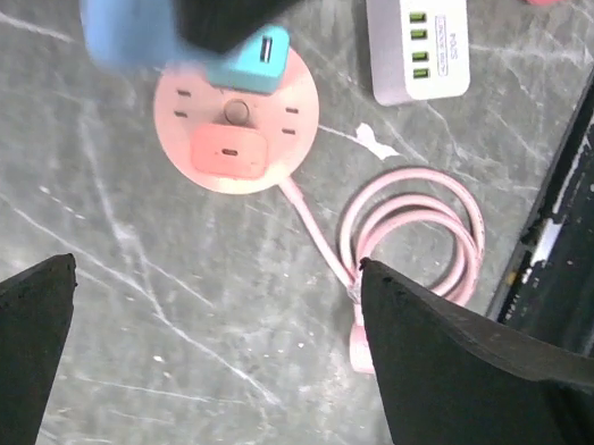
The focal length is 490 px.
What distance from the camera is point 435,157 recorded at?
347 mm

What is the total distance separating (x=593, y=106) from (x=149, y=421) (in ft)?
1.255

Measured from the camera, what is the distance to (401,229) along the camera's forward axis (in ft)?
1.158

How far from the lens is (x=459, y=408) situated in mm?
88

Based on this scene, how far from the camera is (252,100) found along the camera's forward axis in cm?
29.5

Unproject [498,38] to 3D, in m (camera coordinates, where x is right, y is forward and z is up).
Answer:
(0.131, 0.337, 0.122)

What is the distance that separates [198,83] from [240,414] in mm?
238

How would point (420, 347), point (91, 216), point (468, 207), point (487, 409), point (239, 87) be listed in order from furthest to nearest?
point (468, 207) > point (91, 216) > point (239, 87) > point (420, 347) > point (487, 409)

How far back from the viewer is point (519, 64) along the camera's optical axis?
342mm

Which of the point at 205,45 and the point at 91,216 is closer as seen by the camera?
the point at 205,45

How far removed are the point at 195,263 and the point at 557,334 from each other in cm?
26.5

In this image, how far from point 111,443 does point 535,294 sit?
327 millimetres

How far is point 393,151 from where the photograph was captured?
1.122ft

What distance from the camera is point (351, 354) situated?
1.179 ft

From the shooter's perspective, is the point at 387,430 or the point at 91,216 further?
the point at 387,430

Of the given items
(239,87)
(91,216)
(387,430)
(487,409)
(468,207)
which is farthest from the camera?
(387,430)

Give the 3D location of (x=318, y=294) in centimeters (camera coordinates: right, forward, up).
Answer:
(1.4, 35.4, -5.1)

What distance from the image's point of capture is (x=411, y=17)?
0.954ft

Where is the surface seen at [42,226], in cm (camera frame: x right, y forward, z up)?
(-17.5, 31.9, -0.3)

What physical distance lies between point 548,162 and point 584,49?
3.04 inches

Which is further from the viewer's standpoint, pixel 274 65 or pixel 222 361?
pixel 222 361

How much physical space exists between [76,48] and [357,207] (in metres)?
0.213

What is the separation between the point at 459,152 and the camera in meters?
0.348
